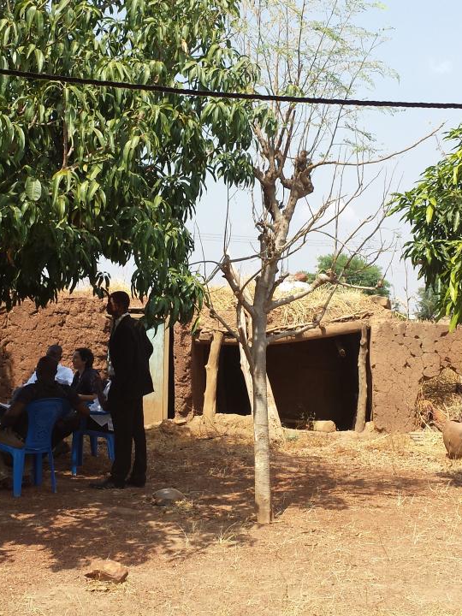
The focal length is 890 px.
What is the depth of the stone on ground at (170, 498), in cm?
723.0
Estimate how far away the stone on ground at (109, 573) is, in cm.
517.6
